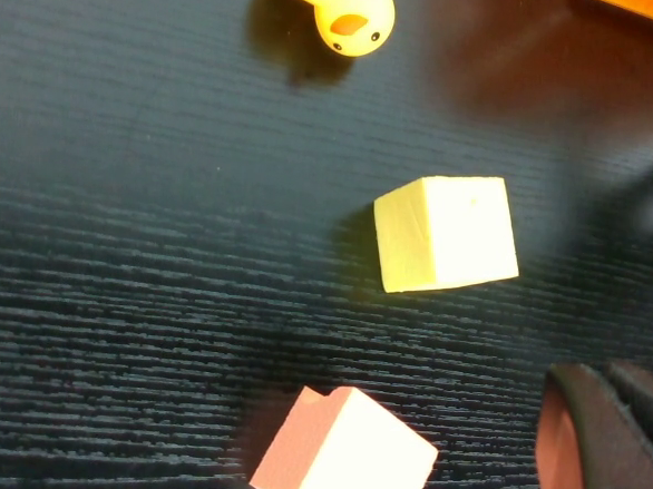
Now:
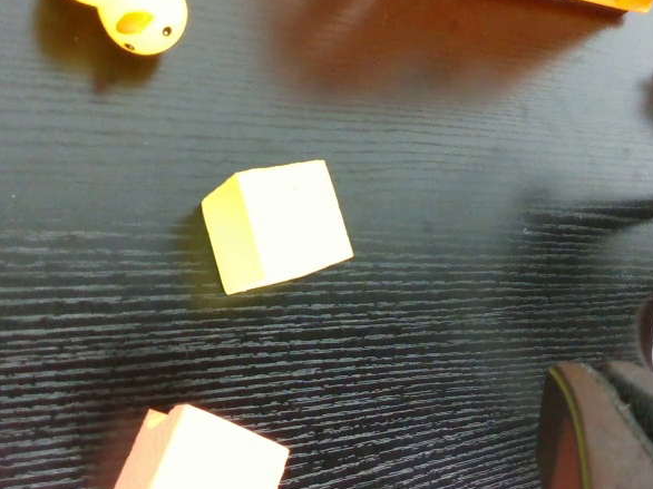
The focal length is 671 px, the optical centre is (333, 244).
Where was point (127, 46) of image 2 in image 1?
[335, 45]
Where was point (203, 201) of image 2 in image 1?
[376, 200]
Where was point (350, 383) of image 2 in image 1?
[486, 401]
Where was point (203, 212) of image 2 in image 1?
[374, 210]
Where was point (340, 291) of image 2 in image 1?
[488, 309]
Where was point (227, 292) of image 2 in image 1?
[386, 290]
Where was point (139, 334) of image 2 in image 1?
[305, 315]
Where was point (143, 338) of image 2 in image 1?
[307, 318]
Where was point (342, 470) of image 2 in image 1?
[468, 485]
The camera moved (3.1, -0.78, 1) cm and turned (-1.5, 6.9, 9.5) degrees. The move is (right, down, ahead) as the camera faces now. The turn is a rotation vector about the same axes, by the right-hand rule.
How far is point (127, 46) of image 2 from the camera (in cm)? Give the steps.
Same point in image 1: (335, 45)
Lens distortion: small
Without the rotation = (335, 45) rotated by (1.5, -6.9, -9.5) degrees = (219, 33)
Disparity in x = 219 - 127 = 92 px
Pixels from centre = 219 - 333 = -114 px
Depth = (focal length · move right - pixels from centre · move ahead) / disparity = (671 · 3.1 - (-114) · 1) / 92 = (2080.1 - (-114)) / 92 = 2194.1 / 92 = 23.8 cm
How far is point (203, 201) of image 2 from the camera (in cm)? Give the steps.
Same point in image 1: (376, 200)
Lens distortion: small
Without the rotation = (376, 200) rotated by (1.5, -6.9, -9.5) degrees = (286, 183)
Disparity in x = 286 - 203 = 83 px
Pixels from centre = 286 - 333 = -47 px
Depth = (focal length · move right - pixels from centre · move ahead) / disparity = (671 · 3.1 - (-47) · 1) / 83 = (2080.1 - (-47)) / 83 = 2127.1 / 83 = 25.6 cm
